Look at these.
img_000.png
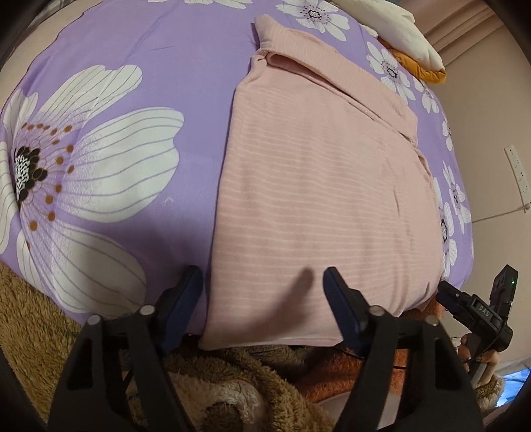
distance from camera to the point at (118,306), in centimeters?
Its depth is about 8.2 centimeters.

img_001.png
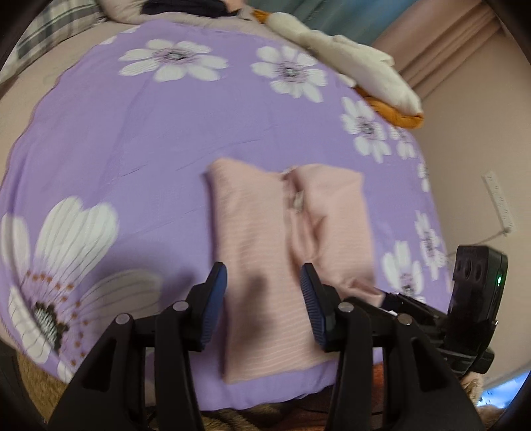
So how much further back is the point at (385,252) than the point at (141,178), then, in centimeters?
Around 16.6 centimeters, I think.

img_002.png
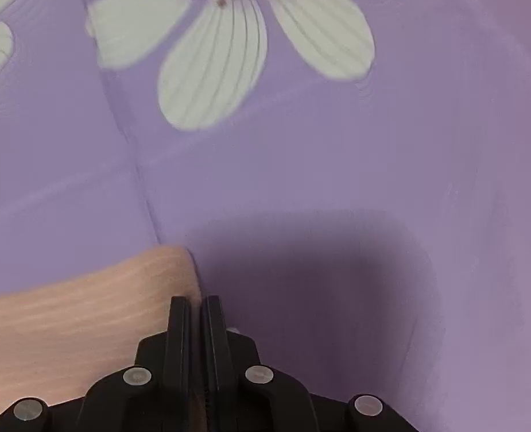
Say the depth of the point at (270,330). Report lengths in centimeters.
I'd estimate 12.3 centimeters.

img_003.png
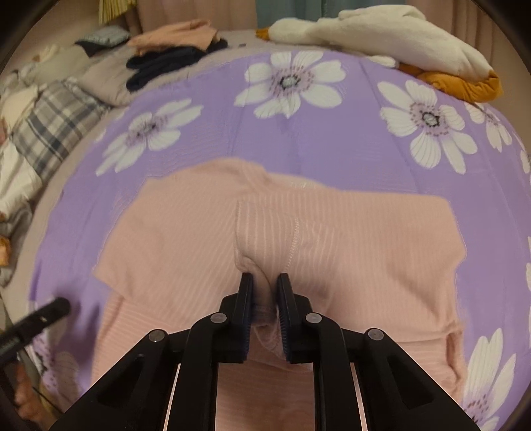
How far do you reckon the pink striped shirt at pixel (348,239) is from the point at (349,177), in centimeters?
Somewhere around 9.8 centimeters.

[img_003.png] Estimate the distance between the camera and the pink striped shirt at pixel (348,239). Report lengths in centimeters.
16.6 centimeters.

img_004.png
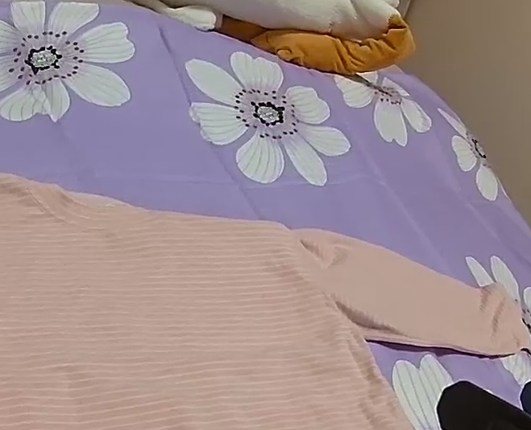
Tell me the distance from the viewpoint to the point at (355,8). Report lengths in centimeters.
The camera is 77.4 centimeters from the point at (355,8).

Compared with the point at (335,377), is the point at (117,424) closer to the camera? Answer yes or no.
Yes.

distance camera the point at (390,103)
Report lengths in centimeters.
Roughly 86.2 centimeters.

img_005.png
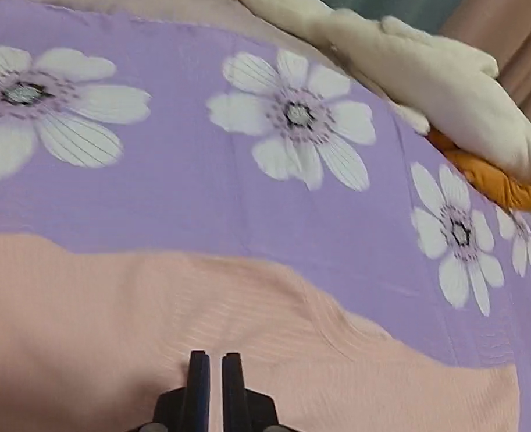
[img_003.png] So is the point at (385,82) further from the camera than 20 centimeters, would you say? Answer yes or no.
Yes.

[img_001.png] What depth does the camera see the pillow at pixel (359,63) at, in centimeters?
Approximately 52.0 centimeters.

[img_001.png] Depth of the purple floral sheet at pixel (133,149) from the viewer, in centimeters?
Its depth is about 18.7 centimeters.

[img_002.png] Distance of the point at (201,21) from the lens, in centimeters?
Roughly 18.3 centimeters from the viewpoint.

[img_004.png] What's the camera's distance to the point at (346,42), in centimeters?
Roughly 80.8 centimeters from the viewpoint.

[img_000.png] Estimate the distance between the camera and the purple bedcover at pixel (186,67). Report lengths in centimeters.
Close to 13.7 centimeters.

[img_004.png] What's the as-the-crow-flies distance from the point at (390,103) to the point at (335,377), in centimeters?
That's roughly 62.5 centimeters.

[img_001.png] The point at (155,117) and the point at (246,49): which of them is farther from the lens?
That's the point at (246,49).

